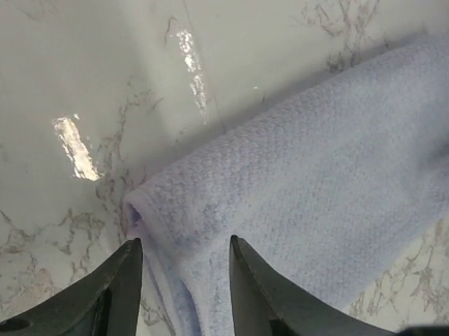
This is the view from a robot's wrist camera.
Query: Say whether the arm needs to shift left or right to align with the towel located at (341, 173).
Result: right
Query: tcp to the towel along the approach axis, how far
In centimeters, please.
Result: 7.2 centimetres
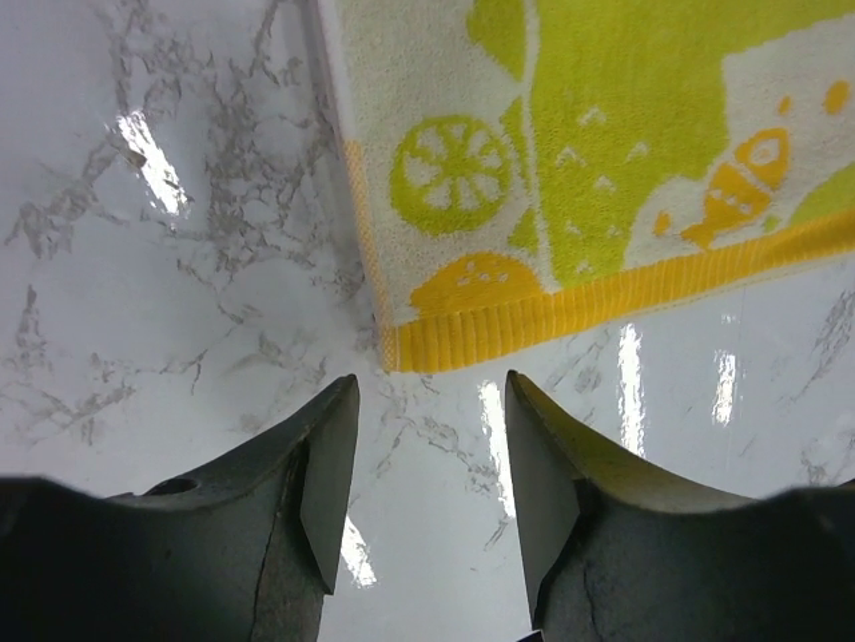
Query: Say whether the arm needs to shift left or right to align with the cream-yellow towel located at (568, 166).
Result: right
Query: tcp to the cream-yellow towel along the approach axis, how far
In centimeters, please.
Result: 6.1 centimetres
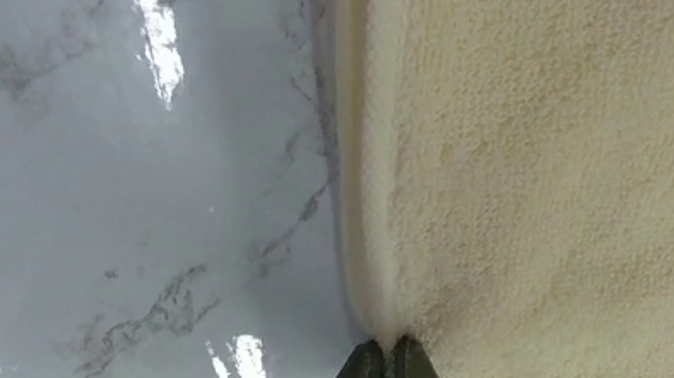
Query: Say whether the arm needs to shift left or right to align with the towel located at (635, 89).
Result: right
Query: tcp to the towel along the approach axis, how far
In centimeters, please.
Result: 2.0 centimetres
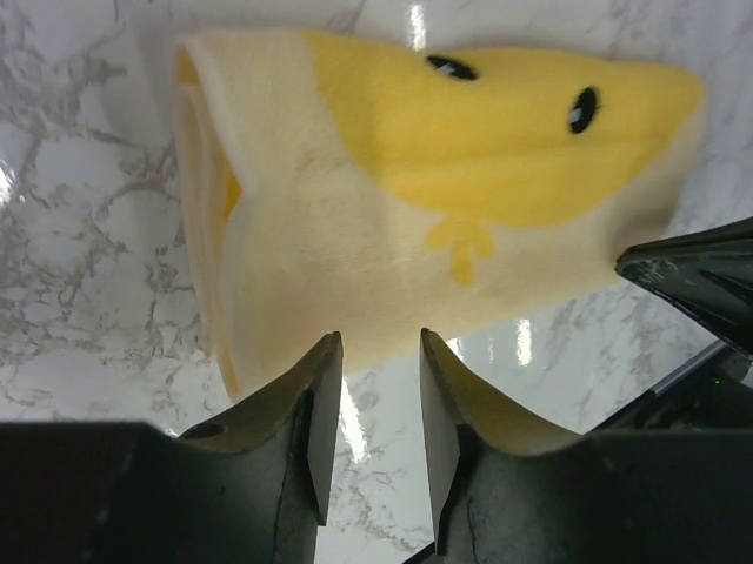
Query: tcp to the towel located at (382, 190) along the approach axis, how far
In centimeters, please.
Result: 5.2 centimetres
